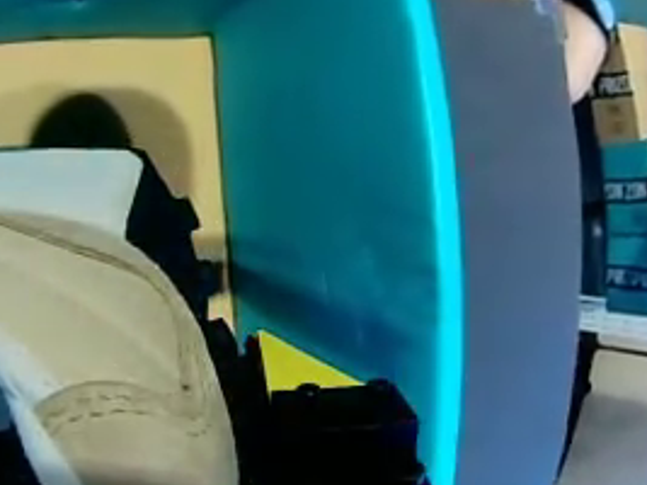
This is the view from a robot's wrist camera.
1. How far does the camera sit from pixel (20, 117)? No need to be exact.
The depth is 7 in.
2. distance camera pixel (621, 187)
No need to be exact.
That's 44 in.
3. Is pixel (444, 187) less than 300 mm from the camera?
yes
